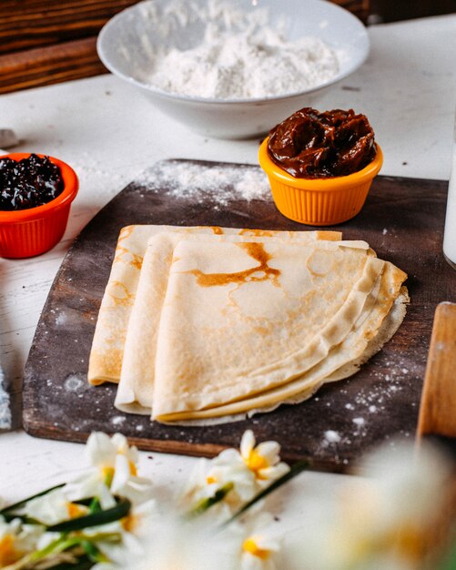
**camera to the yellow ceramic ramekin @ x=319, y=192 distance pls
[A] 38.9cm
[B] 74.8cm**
B

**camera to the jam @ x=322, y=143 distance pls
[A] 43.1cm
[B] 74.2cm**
B

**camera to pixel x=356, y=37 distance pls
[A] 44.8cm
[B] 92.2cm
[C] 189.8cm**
B

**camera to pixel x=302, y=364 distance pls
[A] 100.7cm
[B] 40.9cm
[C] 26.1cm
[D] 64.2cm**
D

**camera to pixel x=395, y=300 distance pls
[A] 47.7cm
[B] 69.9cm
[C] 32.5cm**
B

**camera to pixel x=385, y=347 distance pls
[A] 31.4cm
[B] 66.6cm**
B

